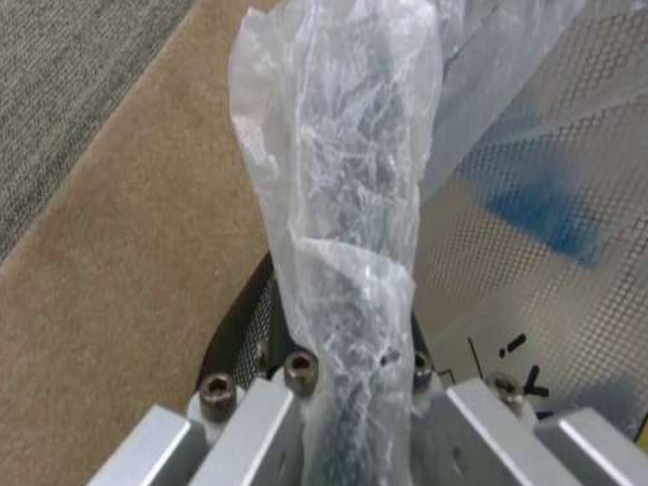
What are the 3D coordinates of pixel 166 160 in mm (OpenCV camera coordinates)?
(-168, -66, 440)

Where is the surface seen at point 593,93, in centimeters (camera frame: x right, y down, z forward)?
(11.4, -4.7, 18.7)

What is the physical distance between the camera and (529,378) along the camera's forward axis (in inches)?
9.59

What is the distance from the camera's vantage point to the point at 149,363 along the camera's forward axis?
362 millimetres

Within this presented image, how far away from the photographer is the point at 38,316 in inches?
13.39

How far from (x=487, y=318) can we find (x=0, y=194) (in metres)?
0.42

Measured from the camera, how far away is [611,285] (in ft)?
0.69

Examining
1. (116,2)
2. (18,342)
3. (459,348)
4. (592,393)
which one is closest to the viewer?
(592,393)

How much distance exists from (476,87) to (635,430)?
153 millimetres

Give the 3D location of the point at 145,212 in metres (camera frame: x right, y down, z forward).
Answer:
(-0.180, -0.023, 0.410)

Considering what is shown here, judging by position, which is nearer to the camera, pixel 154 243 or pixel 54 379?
pixel 54 379

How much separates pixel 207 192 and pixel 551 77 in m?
0.34

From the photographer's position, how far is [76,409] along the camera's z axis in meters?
0.33

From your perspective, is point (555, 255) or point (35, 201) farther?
point (35, 201)

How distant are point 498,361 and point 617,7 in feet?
0.49

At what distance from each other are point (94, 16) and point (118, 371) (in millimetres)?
322

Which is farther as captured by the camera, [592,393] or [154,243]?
[154,243]

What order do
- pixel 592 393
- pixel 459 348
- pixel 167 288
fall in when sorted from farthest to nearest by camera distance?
pixel 167 288 → pixel 459 348 → pixel 592 393

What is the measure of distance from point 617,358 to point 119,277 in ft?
1.24

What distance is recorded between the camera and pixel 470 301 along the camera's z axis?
26.3 cm

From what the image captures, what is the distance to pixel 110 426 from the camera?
33.3 cm

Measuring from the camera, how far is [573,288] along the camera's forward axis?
0.22 meters

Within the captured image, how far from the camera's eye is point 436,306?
0.28 meters
